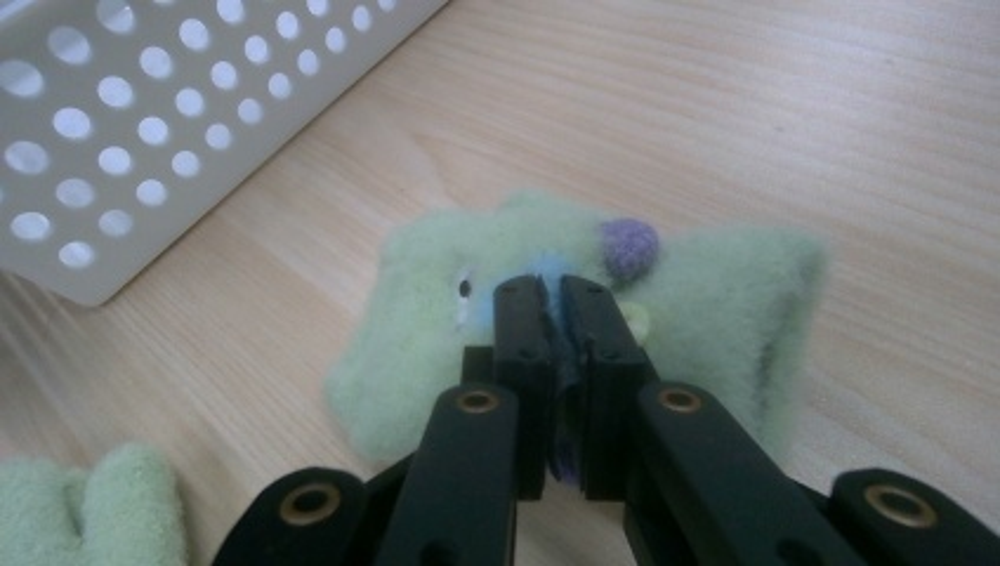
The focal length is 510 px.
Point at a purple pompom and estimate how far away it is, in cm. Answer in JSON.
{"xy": [630, 239], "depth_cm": 12.9}
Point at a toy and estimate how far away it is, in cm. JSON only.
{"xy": [718, 288], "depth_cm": 11.6}
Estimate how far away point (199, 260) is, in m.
0.185
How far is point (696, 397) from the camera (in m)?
0.072
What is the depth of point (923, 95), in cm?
16.4
